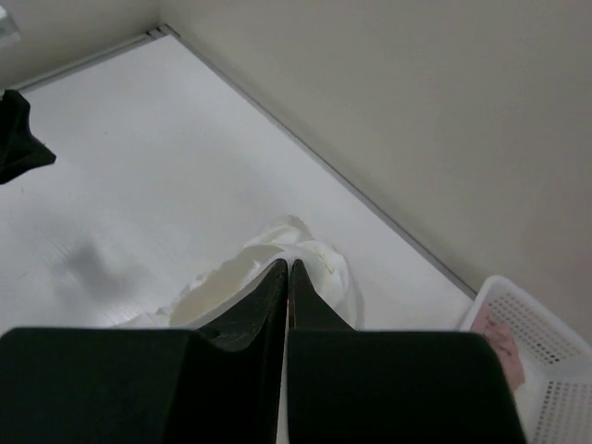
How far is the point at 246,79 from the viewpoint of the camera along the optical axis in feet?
2.64

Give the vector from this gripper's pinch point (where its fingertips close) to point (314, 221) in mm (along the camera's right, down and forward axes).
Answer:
(27, -15, 574)

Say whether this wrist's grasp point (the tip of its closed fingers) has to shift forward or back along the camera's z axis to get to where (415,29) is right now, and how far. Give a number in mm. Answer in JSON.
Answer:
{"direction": "forward", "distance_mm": 356}

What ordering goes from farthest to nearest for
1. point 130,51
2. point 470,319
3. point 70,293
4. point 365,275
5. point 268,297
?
1. point 130,51
2. point 365,275
3. point 470,319
4. point 70,293
5. point 268,297

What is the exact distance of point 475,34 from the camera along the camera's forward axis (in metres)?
0.46

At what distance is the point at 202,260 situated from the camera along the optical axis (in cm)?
62.2

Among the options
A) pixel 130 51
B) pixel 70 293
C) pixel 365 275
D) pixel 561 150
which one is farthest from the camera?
pixel 130 51

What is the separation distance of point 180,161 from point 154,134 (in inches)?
3.14

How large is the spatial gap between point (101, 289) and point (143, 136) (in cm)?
30.7

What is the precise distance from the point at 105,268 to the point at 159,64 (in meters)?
0.48

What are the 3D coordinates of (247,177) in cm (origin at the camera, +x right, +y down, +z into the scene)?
(-11.3, -8.4, 72.6)

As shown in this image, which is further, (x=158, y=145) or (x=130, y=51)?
(x=130, y=51)

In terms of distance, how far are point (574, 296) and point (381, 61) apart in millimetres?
511

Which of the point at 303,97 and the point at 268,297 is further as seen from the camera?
the point at 303,97

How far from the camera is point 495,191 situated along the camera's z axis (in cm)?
58.3

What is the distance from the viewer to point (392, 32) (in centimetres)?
52.8

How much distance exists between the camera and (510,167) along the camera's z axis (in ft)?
1.78

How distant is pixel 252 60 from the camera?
0.76 m

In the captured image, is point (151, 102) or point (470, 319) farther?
point (151, 102)

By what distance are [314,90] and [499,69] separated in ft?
1.10

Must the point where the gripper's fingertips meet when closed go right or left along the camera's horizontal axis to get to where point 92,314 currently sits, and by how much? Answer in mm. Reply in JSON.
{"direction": "left", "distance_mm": 311}

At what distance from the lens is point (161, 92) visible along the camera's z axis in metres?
0.76

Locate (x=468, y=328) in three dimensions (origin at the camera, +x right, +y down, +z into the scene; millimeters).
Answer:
(267, 178, 587)

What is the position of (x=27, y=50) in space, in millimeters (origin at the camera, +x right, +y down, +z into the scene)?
(-526, -321, 683)

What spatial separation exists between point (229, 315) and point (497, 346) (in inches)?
27.84

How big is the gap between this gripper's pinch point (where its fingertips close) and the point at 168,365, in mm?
118

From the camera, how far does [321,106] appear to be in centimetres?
71.6
